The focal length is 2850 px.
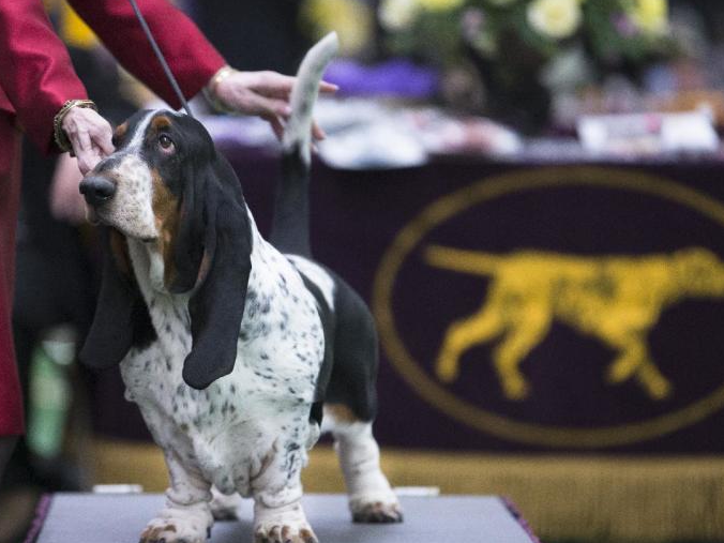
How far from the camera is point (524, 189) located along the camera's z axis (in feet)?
21.3

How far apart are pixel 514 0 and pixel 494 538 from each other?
3493mm

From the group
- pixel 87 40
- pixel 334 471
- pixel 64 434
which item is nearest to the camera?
pixel 334 471

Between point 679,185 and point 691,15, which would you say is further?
point 691,15

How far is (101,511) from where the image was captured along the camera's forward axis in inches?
169

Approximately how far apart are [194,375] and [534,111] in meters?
4.18

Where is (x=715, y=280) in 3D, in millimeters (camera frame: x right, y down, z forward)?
(800, 19, 6443)

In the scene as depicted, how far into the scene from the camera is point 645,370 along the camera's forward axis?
645 cm

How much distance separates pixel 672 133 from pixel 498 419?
853 millimetres

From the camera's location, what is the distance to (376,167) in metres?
6.46

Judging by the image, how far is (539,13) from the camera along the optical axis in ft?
23.3

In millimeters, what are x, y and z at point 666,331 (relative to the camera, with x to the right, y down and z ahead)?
(689, 136, 6448)

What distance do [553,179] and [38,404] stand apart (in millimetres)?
6105

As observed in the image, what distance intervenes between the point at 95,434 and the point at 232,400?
11.4ft

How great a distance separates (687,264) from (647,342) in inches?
7.8

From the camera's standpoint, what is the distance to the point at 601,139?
6.74 meters

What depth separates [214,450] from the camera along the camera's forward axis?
353 cm

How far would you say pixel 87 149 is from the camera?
3.18 m

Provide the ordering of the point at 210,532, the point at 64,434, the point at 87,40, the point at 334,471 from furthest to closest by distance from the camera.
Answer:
the point at 87,40, the point at 64,434, the point at 334,471, the point at 210,532

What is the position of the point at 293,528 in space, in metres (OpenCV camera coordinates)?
(-0.09, 0.33, 3.62)

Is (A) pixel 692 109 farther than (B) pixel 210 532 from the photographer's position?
Yes

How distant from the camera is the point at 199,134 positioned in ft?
10.9

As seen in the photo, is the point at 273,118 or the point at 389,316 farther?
the point at 389,316
